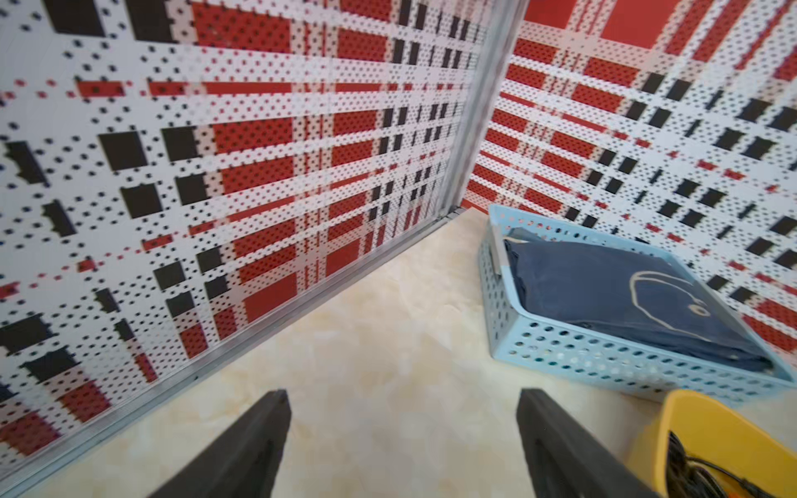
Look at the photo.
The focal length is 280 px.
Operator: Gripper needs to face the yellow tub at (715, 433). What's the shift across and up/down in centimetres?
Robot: right: 28.6 cm / down: 17.0 cm
